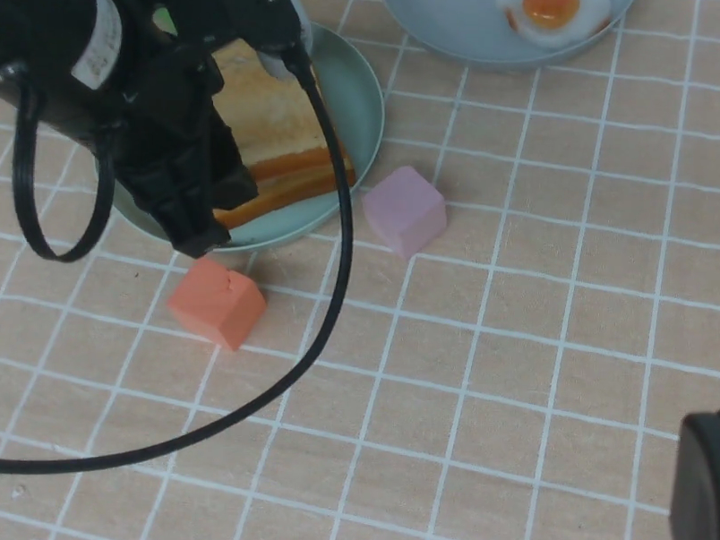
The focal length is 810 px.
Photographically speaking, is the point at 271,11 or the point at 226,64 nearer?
the point at 271,11

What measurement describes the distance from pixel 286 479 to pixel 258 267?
5.21 inches

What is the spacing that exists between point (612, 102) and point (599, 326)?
0.16 meters

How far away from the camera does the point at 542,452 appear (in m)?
0.42

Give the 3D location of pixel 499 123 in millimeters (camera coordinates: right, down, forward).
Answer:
(91, -96, 527)

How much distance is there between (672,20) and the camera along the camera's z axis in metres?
0.55

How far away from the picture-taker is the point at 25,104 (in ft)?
1.06

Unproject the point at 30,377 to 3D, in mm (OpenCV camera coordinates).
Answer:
(-190, 62, 488)

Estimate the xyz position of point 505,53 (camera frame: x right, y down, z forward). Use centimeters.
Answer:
(9.9, -14.8, 54.8)

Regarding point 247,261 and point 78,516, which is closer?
point 78,516

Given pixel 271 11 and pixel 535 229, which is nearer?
pixel 271 11

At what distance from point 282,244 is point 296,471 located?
0.465 feet

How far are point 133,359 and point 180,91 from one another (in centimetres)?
17.9

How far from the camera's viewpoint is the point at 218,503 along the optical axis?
17.18 inches

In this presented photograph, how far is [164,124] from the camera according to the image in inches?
14.71

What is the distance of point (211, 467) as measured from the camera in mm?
447

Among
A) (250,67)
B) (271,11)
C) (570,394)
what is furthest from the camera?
(250,67)

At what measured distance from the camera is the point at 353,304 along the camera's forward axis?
0.48 m

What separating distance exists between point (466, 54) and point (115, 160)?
0.878ft

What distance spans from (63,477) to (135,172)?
0.18 m

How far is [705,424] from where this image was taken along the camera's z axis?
100mm

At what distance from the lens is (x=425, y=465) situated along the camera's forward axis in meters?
0.43

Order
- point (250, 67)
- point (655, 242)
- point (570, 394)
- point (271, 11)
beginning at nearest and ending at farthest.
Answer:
point (271, 11) < point (570, 394) < point (655, 242) < point (250, 67)
